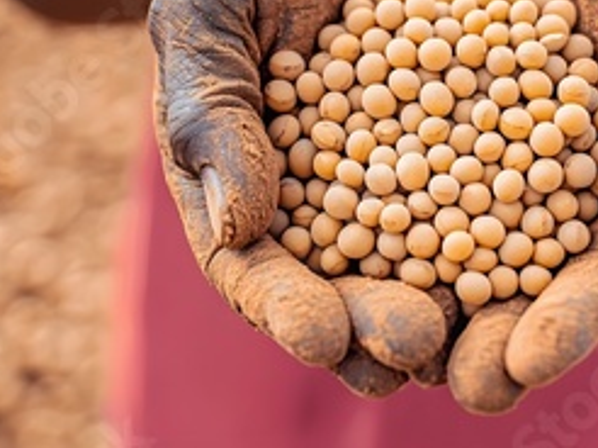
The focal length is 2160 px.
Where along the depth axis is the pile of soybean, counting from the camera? Around 23.6 inches.
